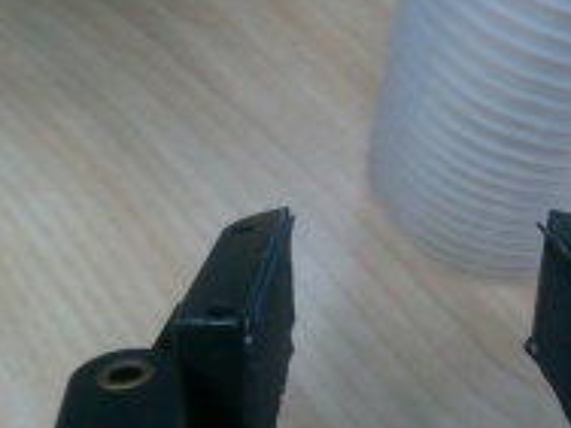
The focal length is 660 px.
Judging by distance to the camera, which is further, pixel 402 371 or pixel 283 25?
pixel 283 25

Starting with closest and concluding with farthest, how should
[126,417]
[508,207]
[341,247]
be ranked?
[126,417]
[508,207]
[341,247]

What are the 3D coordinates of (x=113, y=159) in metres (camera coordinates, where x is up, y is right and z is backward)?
(0.015, -0.048, -0.195)

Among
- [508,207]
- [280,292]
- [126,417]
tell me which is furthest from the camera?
[508,207]

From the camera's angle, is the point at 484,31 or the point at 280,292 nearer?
the point at 280,292

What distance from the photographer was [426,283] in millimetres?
173

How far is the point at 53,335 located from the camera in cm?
16.3

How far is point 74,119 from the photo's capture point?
0.20 m

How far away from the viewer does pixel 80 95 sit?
8.22 inches

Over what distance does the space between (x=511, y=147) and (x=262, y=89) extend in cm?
10.0

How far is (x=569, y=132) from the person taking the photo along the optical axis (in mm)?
127

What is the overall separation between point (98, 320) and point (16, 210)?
41 millimetres

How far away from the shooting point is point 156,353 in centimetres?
7.4

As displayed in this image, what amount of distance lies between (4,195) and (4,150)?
0.02 m

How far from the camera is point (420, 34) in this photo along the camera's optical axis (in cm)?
13.4

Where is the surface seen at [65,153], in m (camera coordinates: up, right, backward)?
(0.017, -0.062, -0.195)

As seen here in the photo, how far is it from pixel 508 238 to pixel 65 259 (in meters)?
0.11

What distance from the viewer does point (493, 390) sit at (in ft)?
0.51

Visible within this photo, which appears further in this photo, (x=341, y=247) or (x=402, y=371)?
(x=341, y=247)

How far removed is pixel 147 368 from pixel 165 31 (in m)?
0.18

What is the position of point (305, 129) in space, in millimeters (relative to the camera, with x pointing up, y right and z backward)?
(26, 7, -204)

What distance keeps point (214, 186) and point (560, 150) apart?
0.316 ft

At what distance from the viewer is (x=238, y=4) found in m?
0.24
